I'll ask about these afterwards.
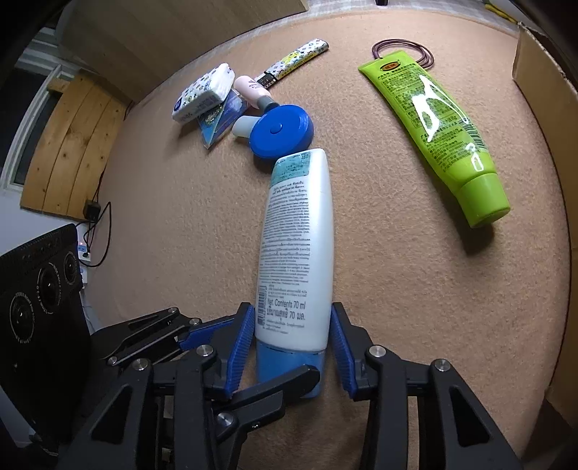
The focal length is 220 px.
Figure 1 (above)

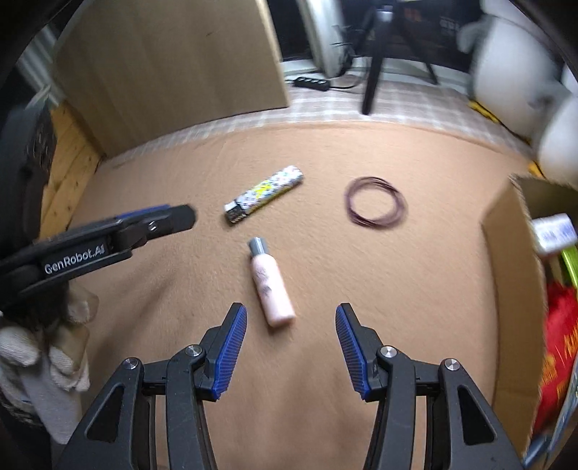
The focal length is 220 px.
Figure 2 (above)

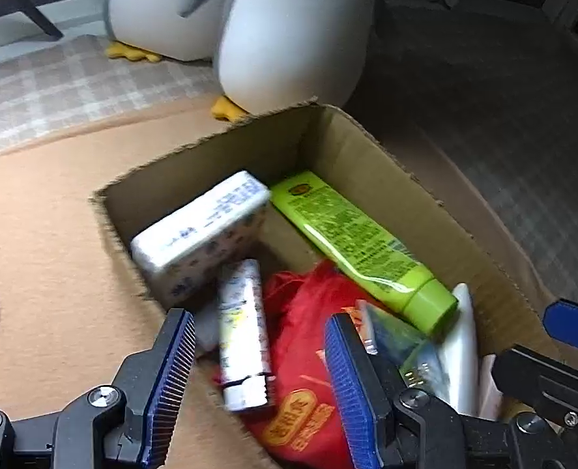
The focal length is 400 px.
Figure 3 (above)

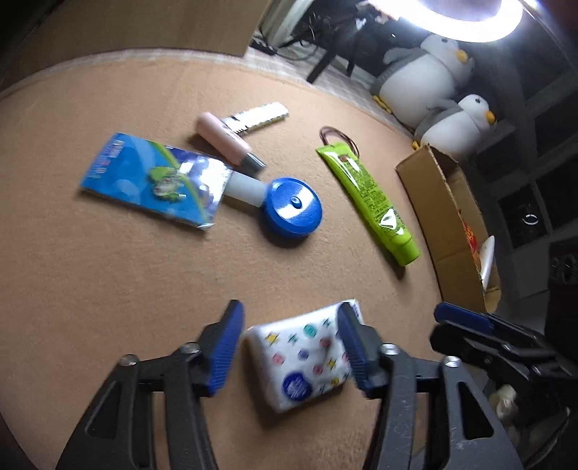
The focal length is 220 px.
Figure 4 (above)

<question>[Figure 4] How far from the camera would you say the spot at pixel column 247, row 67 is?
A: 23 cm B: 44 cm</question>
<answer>A</answer>
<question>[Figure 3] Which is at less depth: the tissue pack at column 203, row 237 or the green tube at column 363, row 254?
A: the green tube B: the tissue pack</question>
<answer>B</answer>
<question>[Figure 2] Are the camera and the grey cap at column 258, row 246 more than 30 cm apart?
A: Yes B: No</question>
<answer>B</answer>
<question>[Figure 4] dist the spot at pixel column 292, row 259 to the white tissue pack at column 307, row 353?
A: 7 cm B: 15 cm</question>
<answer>A</answer>
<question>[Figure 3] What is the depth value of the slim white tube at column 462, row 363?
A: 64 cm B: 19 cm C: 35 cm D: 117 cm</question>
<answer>B</answer>
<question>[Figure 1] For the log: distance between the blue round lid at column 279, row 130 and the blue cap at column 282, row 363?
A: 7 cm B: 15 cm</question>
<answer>B</answer>
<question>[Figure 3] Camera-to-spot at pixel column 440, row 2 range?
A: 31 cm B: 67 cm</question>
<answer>B</answer>
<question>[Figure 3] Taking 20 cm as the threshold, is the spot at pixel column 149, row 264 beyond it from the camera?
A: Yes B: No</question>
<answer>B</answer>
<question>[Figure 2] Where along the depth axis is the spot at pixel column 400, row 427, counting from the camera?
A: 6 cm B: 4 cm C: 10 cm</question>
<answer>B</answer>
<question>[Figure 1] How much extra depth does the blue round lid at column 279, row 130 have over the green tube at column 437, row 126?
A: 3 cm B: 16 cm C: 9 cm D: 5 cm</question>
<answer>D</answer>
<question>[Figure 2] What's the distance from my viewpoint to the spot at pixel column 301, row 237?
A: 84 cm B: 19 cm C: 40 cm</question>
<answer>B</answer>
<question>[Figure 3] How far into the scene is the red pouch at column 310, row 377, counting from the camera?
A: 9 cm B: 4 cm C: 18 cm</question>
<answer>C</answer>
